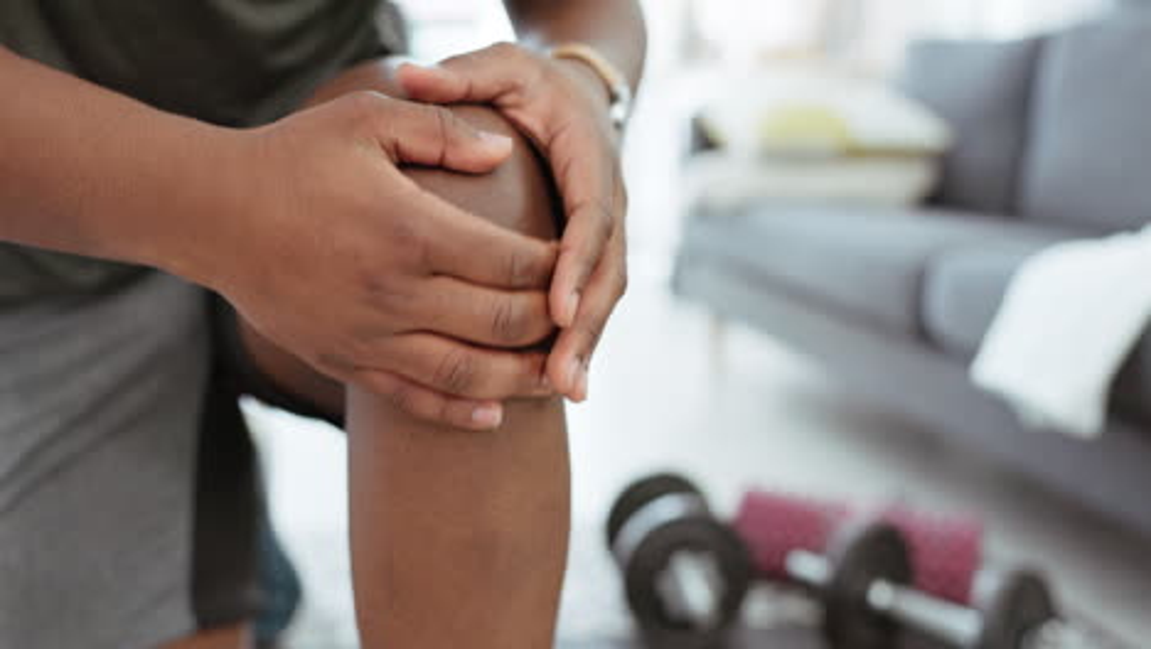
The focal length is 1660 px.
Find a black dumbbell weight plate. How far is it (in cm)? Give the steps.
Location: (645, 497)
Edge pixels: (608, 522), (684, 478)
Size in the image = √((684 - 608)² + (522 - 478)²) = 88 px
Real size ≈ 12.5 cm
Depth = focal length · real size / size in the image = 1660 · 12.5 / 88 = 235.8 cm
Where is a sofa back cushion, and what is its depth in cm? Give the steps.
Location: (977, 114)
Edge pixels: (967, 43), (989, 212)
Size in the image = √((989 - 967)² + (212 - 43)²) = 170 px
Real size ≈ 37.0 cm
Depth = focal length · real size / size in the image = 1660 · 37.0 / 170 = 361.3 cm
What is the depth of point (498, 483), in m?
1.475
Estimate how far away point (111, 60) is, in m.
1.650
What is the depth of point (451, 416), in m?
1.445
